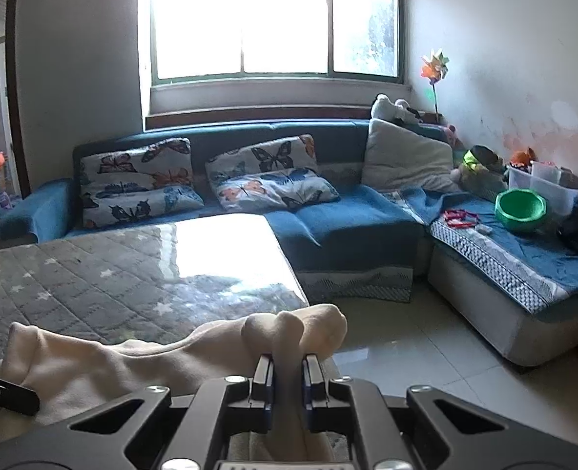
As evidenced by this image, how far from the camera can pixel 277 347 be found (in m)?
0.12

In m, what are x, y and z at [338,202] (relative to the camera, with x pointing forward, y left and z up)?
(1.793, -0.245, 0.165)

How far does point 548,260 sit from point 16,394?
1.55 m

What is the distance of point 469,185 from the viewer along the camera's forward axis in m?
1.87

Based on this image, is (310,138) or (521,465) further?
(310,138)

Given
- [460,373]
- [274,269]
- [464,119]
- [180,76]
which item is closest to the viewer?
[274,269]

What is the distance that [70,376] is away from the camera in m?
0.19

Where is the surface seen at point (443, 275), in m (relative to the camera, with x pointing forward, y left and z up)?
(1.511, -0.692, -0.167)

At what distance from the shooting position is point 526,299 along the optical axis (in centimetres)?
102.4

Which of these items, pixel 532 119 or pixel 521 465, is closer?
pixel 521 465

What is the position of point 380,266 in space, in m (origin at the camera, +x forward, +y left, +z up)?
(1.582, -0.405, -0.134)

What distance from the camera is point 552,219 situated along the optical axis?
4.325 ft

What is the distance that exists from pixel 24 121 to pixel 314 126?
172.6cm

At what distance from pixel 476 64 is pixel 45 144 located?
272.2 cm

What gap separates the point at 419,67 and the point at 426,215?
5.474ft

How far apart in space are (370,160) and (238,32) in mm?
1471

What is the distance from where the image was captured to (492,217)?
1538 mm

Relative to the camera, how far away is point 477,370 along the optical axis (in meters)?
1.15

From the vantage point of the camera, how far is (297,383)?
11.8cm

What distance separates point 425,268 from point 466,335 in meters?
0.40

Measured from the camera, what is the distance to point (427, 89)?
2.52 m

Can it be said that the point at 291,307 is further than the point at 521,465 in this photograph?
Yes

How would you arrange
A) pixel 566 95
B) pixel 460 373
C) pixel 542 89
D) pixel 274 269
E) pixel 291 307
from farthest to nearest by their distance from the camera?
1. pixel 542 89
2. pixel 566 95
3. pixel 460 373
4. pixel 274 269
5. pixel 291 307
